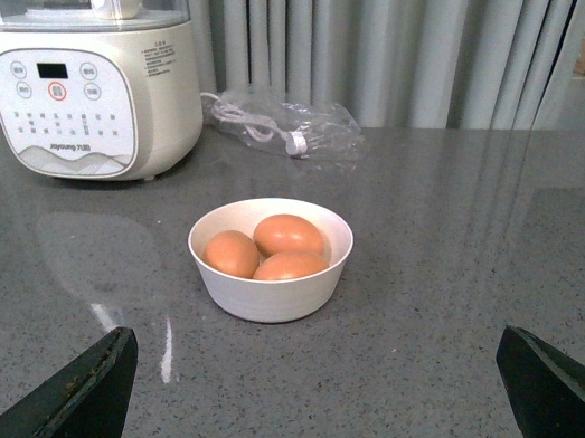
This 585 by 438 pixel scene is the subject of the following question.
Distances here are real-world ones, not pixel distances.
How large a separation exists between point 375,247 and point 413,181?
0.167 metres

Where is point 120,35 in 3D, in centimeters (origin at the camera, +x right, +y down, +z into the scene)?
(-16.4, -17.5, 42.3)

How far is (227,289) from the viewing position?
28.7 centimetres

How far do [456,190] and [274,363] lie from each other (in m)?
0.333

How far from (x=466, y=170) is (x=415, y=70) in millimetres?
225

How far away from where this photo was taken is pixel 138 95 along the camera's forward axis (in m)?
0.445

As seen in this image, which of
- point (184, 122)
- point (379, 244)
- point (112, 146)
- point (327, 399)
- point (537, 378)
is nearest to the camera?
point (537, 378)

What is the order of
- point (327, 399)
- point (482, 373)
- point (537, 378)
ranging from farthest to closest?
point (482, 373)
point (327, 399)
point (537, 378)

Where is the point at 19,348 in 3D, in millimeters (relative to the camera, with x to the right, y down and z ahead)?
(-178, 84, 278)

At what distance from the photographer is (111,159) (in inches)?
18.28

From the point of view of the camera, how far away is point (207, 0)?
2.117 feet

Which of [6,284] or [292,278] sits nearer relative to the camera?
[292,278]

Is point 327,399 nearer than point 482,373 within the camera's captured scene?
Yes

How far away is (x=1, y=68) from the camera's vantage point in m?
0.431

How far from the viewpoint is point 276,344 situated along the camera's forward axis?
288 mm

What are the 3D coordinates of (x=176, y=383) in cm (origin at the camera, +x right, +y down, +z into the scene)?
(-6.9, 9.8, 25.7)

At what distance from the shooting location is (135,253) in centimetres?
38.2

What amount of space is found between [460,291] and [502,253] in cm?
7.8

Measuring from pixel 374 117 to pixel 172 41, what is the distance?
366 mm

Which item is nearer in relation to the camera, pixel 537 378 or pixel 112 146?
pixel 537 378

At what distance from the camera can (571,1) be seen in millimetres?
638

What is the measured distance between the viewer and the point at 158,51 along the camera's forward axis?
45.4 centimetres

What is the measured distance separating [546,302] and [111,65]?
1.399 ft
